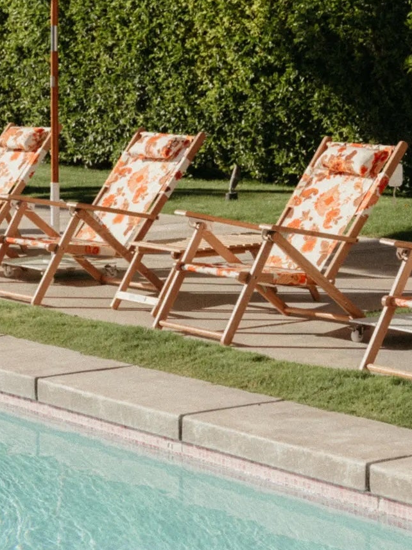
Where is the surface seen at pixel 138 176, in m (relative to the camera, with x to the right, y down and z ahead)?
(-0.41, -0.60, 8.90)

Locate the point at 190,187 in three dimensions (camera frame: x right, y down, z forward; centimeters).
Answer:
(-15, -83, 1393)

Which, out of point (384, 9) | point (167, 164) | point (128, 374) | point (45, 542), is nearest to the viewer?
point (45, 542)

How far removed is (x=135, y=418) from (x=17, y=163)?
4.14 meters

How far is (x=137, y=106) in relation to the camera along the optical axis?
1476cm

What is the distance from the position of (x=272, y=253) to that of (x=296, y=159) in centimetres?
529

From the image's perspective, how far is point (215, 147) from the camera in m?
14.2

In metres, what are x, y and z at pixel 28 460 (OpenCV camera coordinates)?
(-0.70, 0.73, 5.83)

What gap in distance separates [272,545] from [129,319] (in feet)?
9.26

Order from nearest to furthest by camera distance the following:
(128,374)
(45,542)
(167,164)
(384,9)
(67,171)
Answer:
(45,542)
(128,374)
(167,164)
(384,9)
(67,171)

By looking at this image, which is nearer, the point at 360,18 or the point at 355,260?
the point at 355,260

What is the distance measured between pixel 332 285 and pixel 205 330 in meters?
0.65

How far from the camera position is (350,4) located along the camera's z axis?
1252 centimetres

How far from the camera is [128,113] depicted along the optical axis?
14.8 meters

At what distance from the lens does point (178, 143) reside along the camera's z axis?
8.93 m

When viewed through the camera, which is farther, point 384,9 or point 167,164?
point 384,9

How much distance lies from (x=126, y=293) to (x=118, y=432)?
6.98ft

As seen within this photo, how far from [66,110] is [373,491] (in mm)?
10931

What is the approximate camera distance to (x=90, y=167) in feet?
51.5

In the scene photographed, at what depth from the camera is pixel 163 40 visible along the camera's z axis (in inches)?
563

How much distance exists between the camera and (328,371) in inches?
251

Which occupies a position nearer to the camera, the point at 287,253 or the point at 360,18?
the point at 287,253

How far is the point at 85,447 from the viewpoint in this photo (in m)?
5.84
